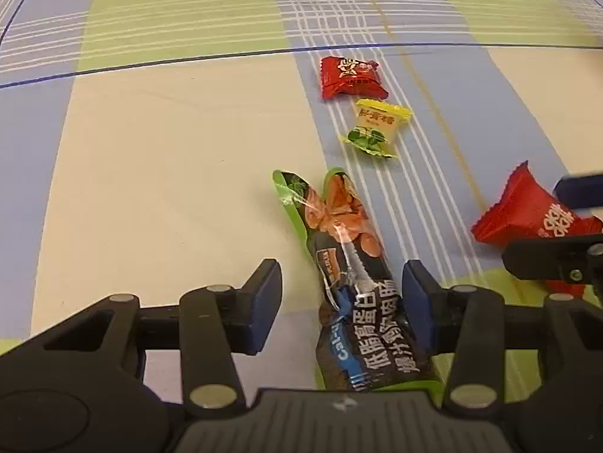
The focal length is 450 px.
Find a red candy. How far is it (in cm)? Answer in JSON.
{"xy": [343, 75], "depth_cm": 26.1}
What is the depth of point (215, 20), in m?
0.30
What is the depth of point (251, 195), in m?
0.21
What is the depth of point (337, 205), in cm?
18.4
